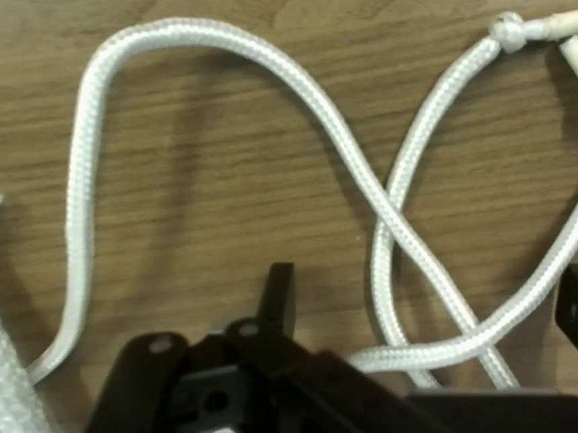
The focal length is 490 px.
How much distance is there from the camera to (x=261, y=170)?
15.7 centimetres

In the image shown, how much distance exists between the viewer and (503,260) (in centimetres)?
16.1

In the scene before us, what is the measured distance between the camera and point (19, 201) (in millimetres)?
164

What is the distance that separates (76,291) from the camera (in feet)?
0.546

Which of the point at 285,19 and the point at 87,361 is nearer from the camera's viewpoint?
the point at 285,19

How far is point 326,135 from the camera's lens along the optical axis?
15.3 cm

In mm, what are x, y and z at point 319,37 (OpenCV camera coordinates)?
(9, -53, 146)

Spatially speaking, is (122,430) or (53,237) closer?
(122,430)

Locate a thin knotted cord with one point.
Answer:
[333,122]

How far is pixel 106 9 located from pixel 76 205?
5.9 centimetres

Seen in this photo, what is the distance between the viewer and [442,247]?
0.161 meters

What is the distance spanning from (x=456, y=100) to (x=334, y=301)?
0.077 metres

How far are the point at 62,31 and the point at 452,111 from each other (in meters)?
0.118

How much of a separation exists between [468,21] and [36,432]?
0.598ft

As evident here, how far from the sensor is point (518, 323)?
16.7 cm

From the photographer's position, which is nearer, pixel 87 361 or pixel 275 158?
pixel 275 158

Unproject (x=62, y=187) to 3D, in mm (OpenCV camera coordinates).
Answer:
(-71, -9, 162)

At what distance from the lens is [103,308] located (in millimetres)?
172
